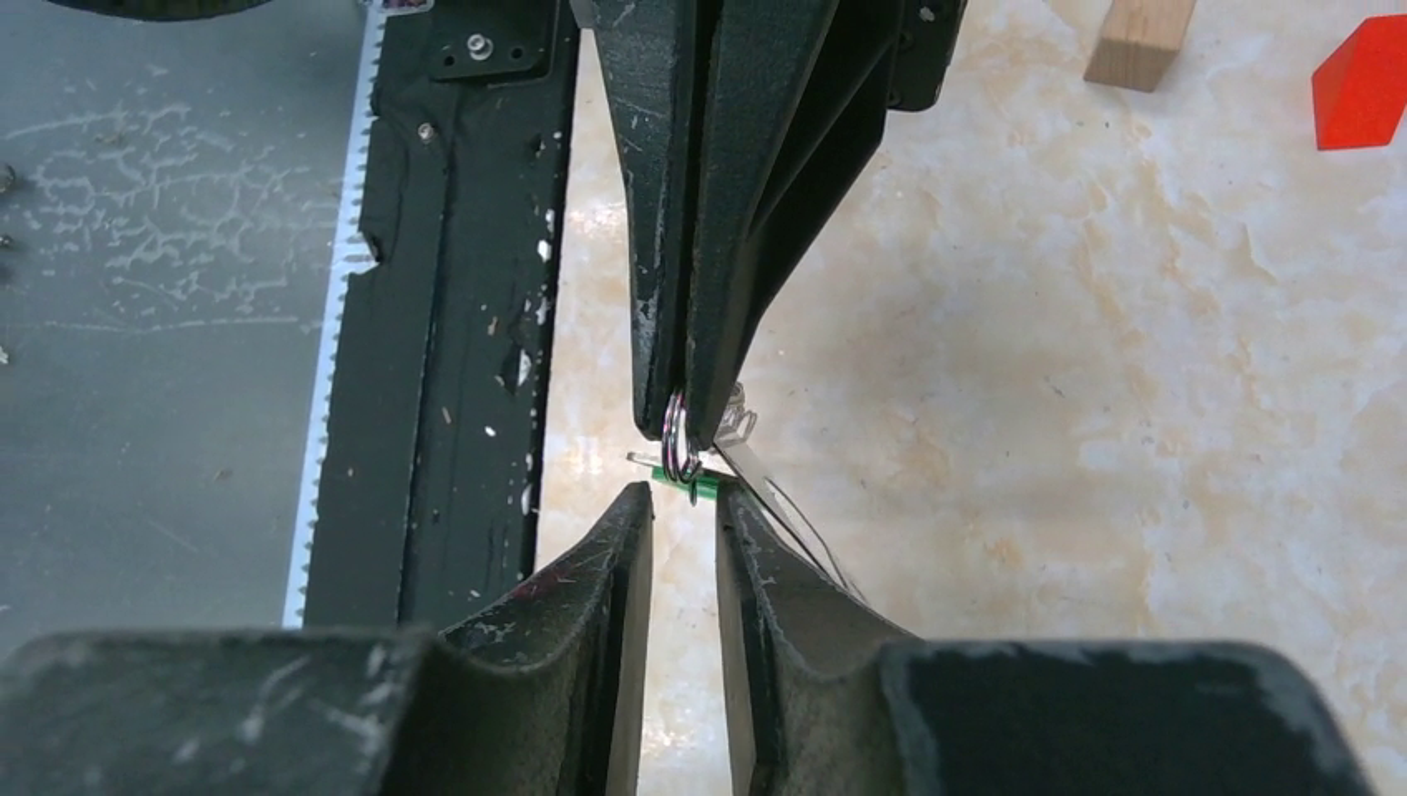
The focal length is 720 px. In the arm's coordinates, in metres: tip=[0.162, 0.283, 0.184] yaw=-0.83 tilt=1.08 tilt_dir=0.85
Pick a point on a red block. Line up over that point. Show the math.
Red block: pixel (1361, 78)
Spot straight below the gripper: (769, 527)
Error right in the picture ≈ 0.236 m
Error up in the picture ≈ 0.169 m
Picture right, in the arm's axes = (cos(yaw), sin(yaw)) = (cos(-0.83), sin(-0.83)) = (0.675, -0.738)
Picture up, in the arm's axes = (-sin(yaw), cos(yaw)) = (0.738, 0.675)
Move = error right × picture right + error up × picture up = 0.236 × (0.675, -0.738) + 0.169 × (0.738, 0.675) = (0.284, -0.060) m
Goal = tip + move = (0.162, 0.283) + (0.284, -0.060) = (0.446, 0.223) m
Distance to move = √(0.284² + (-0.060)²) = 0.290 m
Lined up already (within 0.02 m)? 0.290 ≥ 0.02, so no
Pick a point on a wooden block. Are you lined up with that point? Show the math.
Wooden block: pixel (1150, 53)
Spot straight below the gripper: (769, 527)
Error right in the picture ≈ 0.164 m
Error up in the picture ≈ 0.189 m
Picture right, in the arm's axes = (cos(yaw), sin(yaw)) = (cos(-0.83), sin(-0.83)) = (0.675, -0.738)
Picture up, in the arm's axes = (-sin(yaw), cos(yaw)) = (0.738, 0.675)
Move = error right × picture right + error up × picture up = 0.164 × (0.675, -0.738) + 0.189 × (0.738, 0.675) = (0.250, 0.007) m
Goal = tip + move = (0.162, 0.283) + (0.250, 0.007) = (0.412, 0.290) m
Distance to move = √(0.250² + 0.007²) = 0.250 m
Lined up (within 0.02 m)? 0.250 ≥ 0.02, so no
